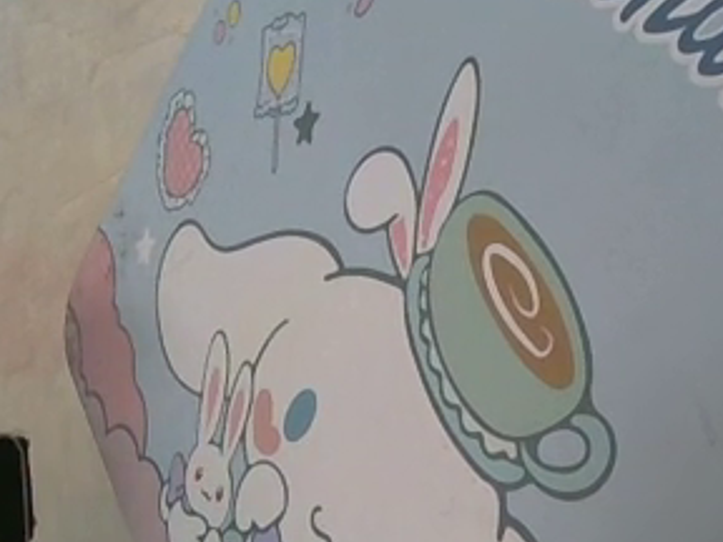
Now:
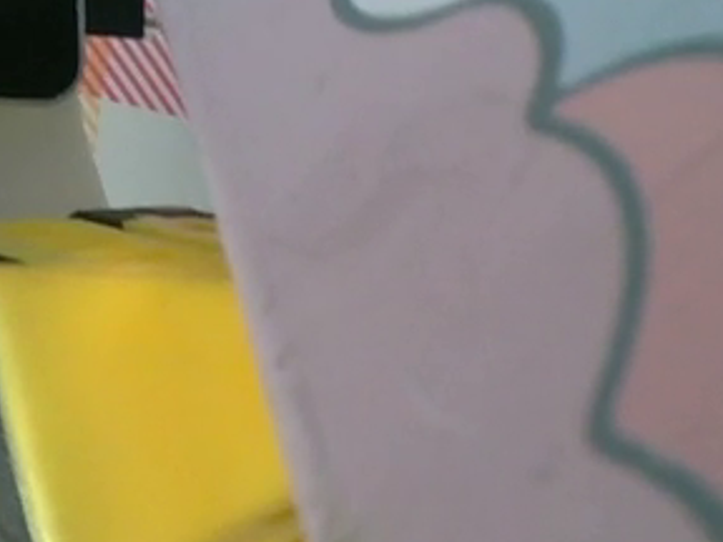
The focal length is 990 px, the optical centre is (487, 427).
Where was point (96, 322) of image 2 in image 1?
out of view
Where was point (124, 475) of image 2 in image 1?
out of view
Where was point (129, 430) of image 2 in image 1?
out of view
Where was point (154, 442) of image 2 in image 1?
out of view
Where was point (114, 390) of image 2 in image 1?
out of view
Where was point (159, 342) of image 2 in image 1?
out of view
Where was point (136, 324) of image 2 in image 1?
out of view
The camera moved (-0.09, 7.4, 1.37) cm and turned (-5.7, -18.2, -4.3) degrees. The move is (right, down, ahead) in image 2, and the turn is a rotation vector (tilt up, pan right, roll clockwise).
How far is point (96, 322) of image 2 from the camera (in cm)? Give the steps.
Match in image 1: out of view, so can't triangulate
Depth: about 8.8 cm
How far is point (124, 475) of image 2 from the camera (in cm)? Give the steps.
Match in image 1: out of view, so can't triangulate
Depth: about 8.8 cm
